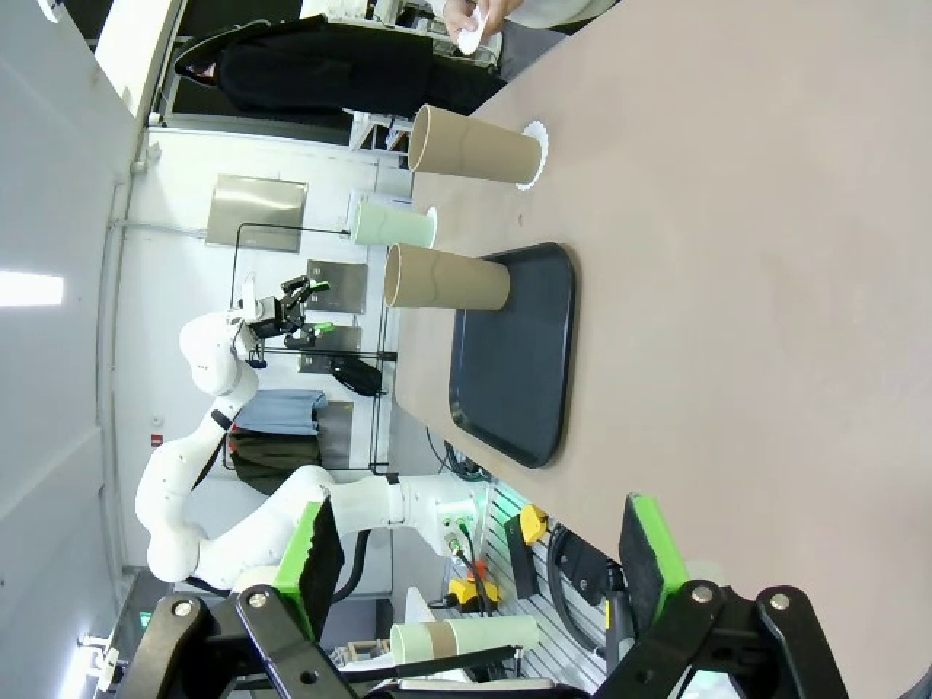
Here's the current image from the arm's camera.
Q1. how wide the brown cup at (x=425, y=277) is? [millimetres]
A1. 68 millimeters

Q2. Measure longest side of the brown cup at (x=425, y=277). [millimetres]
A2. 167 millimeters

